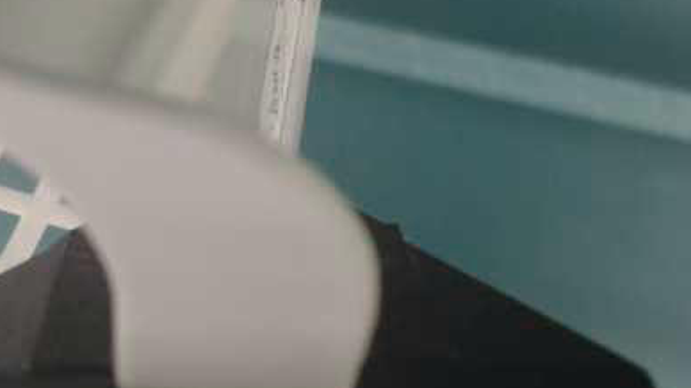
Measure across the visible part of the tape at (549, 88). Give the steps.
Actual size ≈ 1.3 cm
Opposite edges: (537, 109), (548, 60)
Size in pixels = √((548 − 537)² + (109 − 60)²) = 50 px
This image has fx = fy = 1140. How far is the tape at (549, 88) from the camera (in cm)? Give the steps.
Distance from the camera = focal length × actual size ÷ size in pixels = 1140 × 1.3 ÷ 50 = 29.6 cm
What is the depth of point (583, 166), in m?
0.296
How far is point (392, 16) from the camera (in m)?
0.290
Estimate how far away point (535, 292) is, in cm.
32.2
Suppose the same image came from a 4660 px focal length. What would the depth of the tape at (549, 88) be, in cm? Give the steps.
Distance from the camera = focal length × actual size ÷ size in pixels = 4660 × 1.3 ÷ 50 = 121.2 cm
